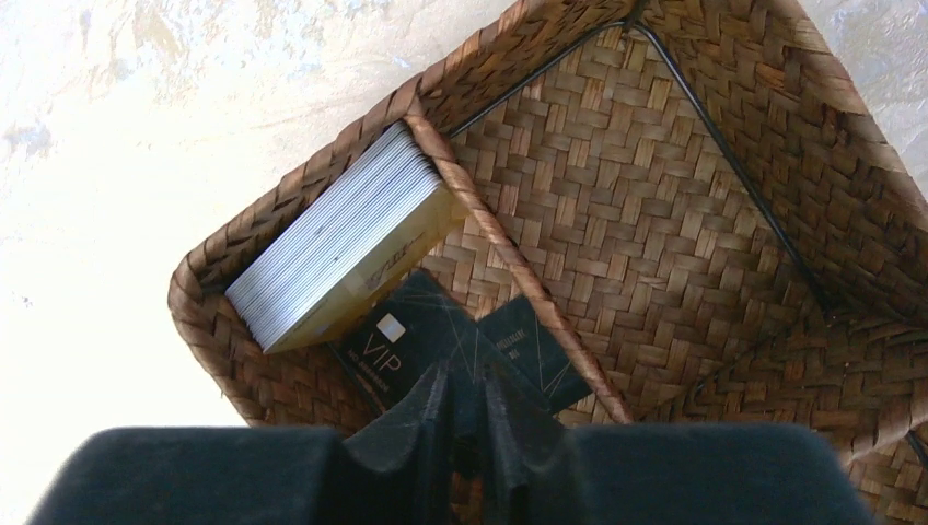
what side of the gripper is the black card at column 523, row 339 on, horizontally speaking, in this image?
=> right
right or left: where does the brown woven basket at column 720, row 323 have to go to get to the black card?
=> left
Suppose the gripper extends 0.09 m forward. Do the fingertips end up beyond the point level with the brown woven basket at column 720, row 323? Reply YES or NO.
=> YES
